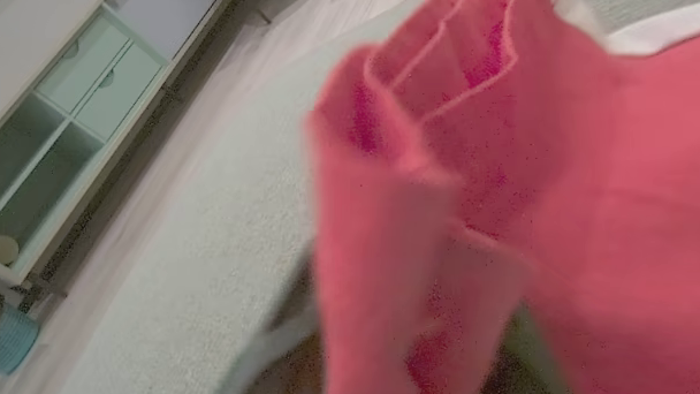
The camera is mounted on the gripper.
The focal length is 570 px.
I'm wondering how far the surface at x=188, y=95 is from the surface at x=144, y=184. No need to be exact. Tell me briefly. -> Estimated: 2 ft.
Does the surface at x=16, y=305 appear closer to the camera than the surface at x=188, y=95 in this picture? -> Yes
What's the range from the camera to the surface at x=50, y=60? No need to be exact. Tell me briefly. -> Somewhere near 7 ft.
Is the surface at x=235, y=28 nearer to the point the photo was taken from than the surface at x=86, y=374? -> No
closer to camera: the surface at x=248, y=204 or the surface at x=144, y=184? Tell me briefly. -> The surface at x=248, y=204, I think.
